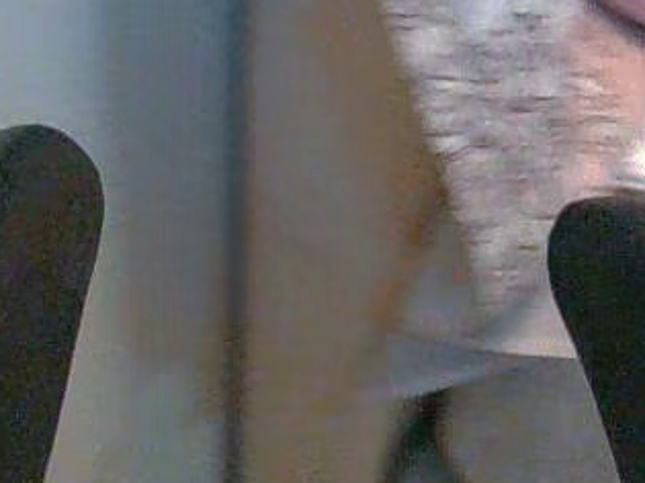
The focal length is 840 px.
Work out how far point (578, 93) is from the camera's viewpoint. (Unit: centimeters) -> about 44.3 centimeters
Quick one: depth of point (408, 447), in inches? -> about 24.4 inches
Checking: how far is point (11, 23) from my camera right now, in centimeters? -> about 36.2 centimeters
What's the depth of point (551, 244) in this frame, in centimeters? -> about 11.0 centimeters
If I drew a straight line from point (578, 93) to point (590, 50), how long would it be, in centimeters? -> about 3.0 centimeters
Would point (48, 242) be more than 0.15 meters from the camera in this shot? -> no
